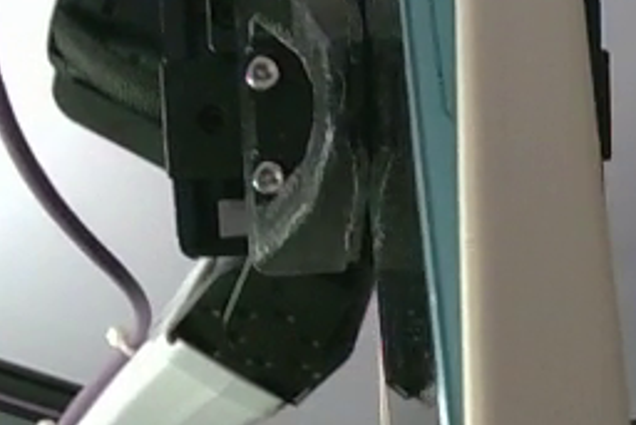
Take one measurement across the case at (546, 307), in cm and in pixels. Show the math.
Physical span ≈ 1.8 cm
Edge pixels: (433, 319), (616, 301)
Span in the image = √((616 − 433)² + (319 − 301)²) = 184 px
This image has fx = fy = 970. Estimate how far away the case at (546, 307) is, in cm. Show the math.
Distance = focal length × physical span ÷ span in the image = 970 × 1.8 ÷ 184 = 9.5 cm
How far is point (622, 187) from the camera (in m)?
0.718
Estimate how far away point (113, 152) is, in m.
0.707
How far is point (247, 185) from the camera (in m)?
0.206
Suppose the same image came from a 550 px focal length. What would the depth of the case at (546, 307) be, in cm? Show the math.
Distance = focal length × physical span ÷ span in the image = 550 × 1.8 ÷ 184 = 5.4 cm
